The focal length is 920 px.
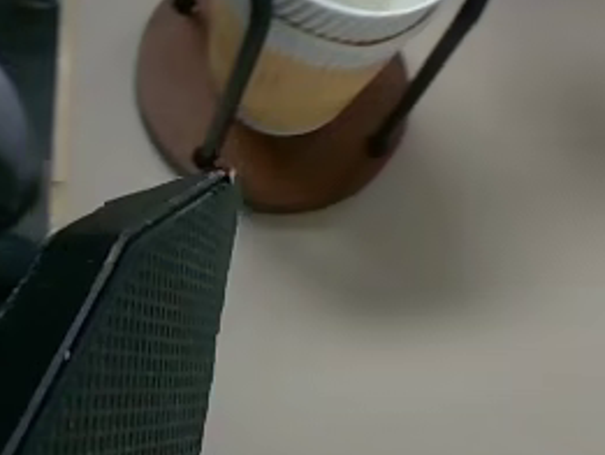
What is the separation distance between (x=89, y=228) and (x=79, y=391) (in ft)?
0.060

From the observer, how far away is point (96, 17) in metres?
0.351

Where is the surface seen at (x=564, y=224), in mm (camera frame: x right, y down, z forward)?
(109, -1, 374)

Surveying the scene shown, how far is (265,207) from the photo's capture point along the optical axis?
13.43 inches

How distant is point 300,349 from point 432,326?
0.051 m

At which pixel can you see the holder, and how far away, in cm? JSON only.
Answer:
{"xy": [290, 152], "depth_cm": 34.5}

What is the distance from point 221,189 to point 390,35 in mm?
171

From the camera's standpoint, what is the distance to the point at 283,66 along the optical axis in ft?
0.925

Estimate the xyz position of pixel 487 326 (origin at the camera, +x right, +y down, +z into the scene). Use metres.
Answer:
(0.071, 0.038, 0.354)

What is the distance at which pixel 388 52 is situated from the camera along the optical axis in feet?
0.904

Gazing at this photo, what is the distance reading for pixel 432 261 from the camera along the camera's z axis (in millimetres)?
356

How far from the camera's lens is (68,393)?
68 mm

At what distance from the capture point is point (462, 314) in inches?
13.87

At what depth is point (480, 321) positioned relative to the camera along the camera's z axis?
35.3 centimetres
